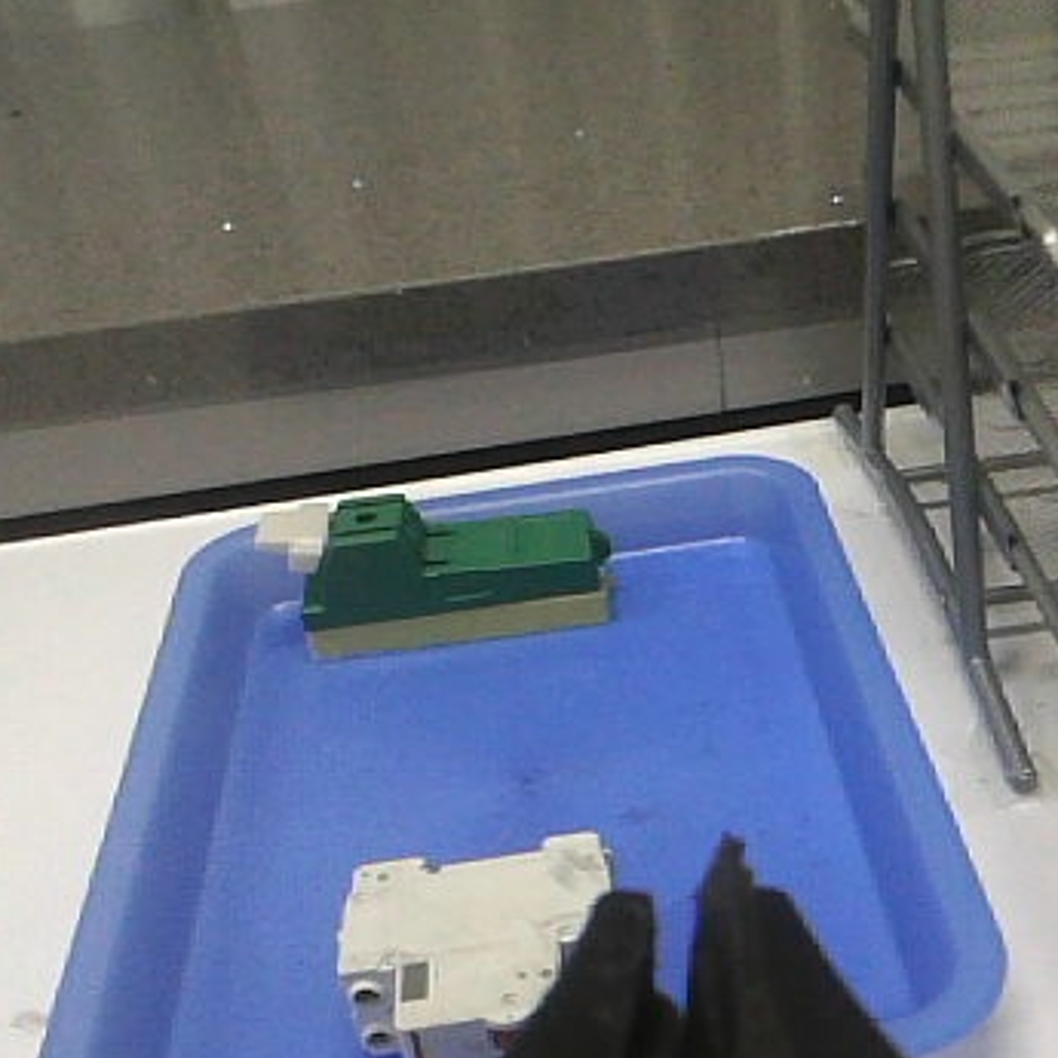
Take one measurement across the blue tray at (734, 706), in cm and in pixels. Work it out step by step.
Actual size ≈ 25.7 cm
Edge pixels: (95, 877), (916, 732)
Size in the image = √((916 - 95)² + (877 - 732)²) = 834 px
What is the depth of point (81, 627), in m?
0.64
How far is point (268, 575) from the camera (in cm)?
61.6
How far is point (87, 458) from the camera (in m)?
0.69
